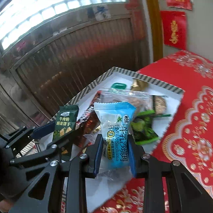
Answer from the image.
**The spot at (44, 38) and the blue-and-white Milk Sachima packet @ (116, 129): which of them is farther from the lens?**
the spot at (44, 38)

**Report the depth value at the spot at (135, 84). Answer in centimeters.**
approximately 23.2 cm

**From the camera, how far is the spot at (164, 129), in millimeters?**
approximately 170 mm

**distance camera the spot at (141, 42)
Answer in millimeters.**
approximately 504 mm

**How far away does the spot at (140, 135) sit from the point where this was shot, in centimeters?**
approximately 15.8 cm

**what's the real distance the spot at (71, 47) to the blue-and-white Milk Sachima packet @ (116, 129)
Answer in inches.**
approximately 15.8 in

